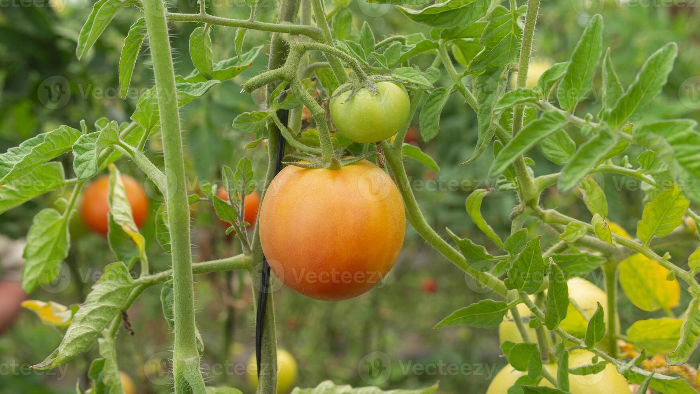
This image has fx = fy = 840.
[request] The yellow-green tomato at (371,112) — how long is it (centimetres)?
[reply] About 3.6 centimetres
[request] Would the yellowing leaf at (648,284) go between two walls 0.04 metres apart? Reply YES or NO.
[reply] YES
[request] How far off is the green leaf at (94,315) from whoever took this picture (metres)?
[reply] About 0.428 metres
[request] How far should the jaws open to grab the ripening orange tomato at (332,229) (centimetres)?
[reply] About 6.7 centimetres
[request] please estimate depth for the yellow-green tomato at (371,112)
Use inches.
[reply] About 14.8 inches
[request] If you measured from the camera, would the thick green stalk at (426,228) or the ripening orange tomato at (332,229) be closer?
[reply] The ripening orange tomato
